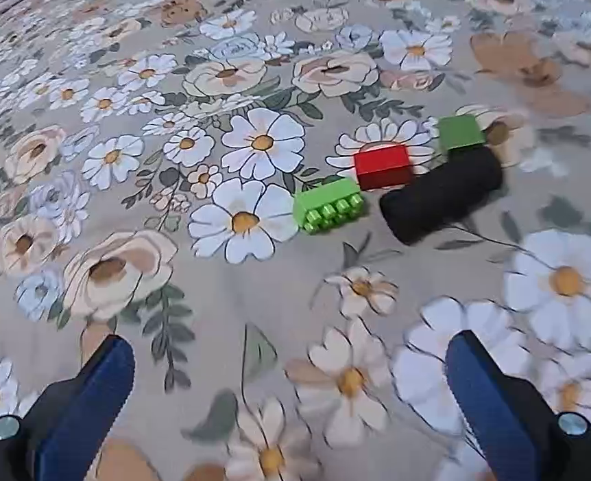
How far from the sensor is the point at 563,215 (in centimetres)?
23.8

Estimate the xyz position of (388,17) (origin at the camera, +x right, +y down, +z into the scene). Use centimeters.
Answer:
(11.2, -26.5, 44.2)

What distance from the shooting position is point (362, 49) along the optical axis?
403 mm

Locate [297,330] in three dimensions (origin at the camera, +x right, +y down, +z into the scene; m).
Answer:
(0.001, 0.050, 0.232)

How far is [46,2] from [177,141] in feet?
3.603

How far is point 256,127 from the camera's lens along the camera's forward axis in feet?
1.139

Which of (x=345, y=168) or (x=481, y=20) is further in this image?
(x=481, y=20)

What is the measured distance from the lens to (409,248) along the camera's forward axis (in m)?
0.254

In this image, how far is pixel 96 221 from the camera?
0.317 meters

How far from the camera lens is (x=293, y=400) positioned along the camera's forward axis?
0.207 meters

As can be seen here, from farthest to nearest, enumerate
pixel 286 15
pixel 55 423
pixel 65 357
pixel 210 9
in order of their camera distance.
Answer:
pixel 210 9, pixel 286 15, pixel 65 357, pixel 55 423

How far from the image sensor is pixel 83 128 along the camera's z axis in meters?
0.404

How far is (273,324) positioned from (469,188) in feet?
0.492

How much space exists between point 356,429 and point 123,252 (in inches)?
8.03

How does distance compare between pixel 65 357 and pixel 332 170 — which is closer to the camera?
pixel 65 357

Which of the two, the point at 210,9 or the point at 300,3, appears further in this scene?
the point at 210,9

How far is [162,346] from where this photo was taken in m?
0.240

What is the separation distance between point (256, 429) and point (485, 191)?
203mm

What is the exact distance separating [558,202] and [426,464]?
0.622ft

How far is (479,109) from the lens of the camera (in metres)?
0.316

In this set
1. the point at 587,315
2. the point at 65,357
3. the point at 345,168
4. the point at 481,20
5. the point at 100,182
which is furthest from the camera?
the point at 481,20

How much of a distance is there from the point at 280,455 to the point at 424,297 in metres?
0.116

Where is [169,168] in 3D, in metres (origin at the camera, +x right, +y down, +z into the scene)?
(-0.105, -0.060, 0.336)
